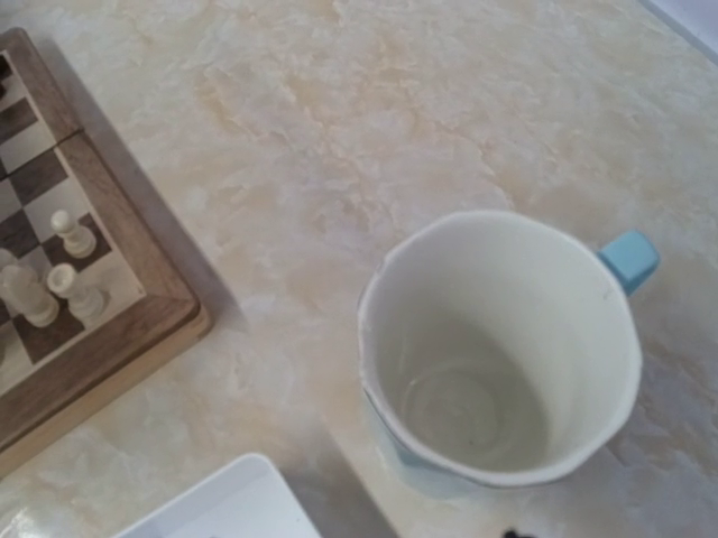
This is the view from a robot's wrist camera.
Behind the spot at pixel (534, 242), at a greater camera distance, sits the spot at pixel (160, 354), by 85 millimetres.
As the crow flies, the spot at pixel (534, 242) to the spot at pixel (703, 52) is 324 millimetres.
The spot at pixel (703, 52) appears at a camera distance of 374 millimetres.
The spot at pixel (608, 379) lies at roughly 159 millimetres from the camera.
The z-distance from the camera to the spot at pixel (452, 407) is 251 millimetres.
Depth-wise, of the spot at pixel (599, 414) and the spot at pixel (138, 318), the nearer is the spot at pixel (599, 414).
A string stretched from the spot at pixel (138, 318) to the spot at pixel (160, 354) would measure 20 millimetres.
